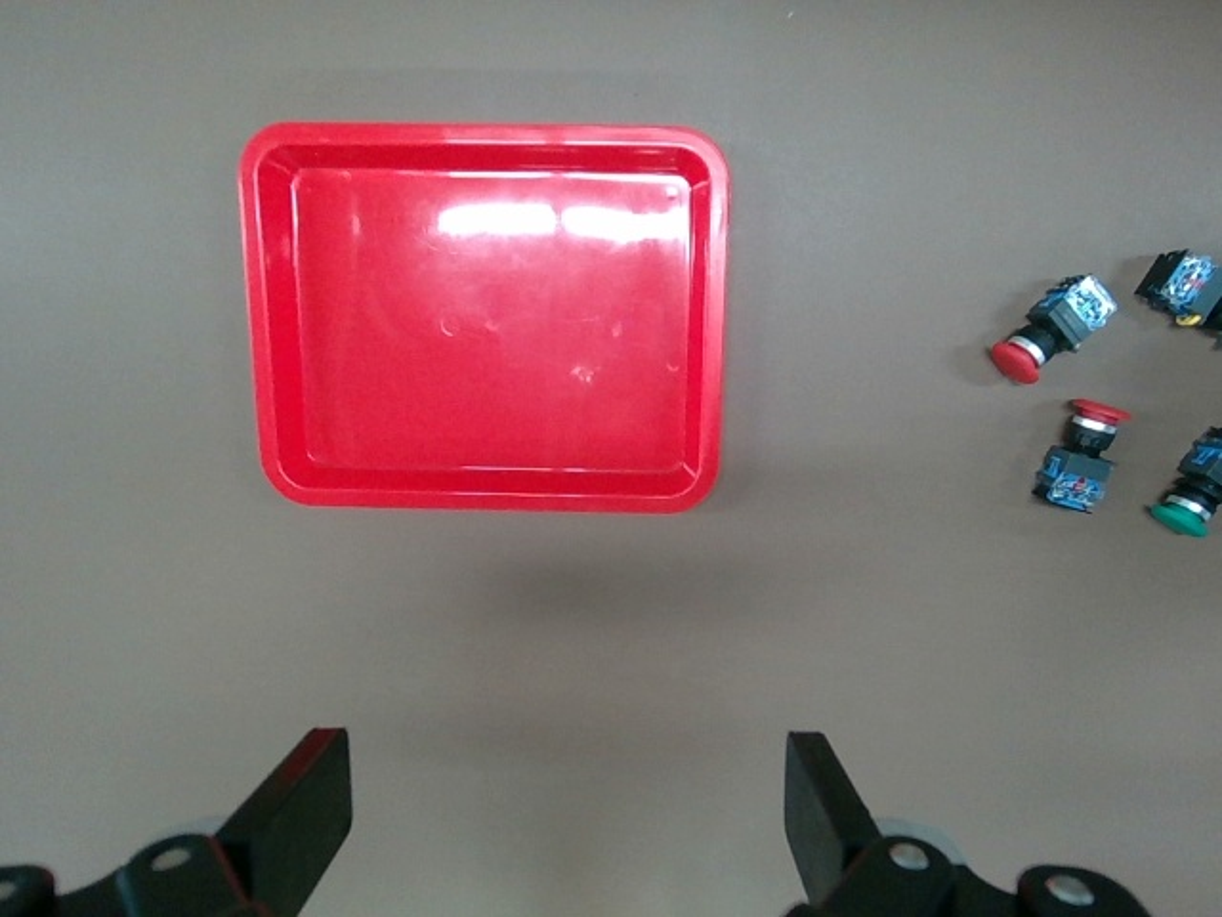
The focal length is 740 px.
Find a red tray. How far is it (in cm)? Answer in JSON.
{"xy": [489, 300], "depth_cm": 53.8}
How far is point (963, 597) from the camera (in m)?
0.58
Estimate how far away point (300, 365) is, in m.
0.55
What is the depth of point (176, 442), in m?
0.56
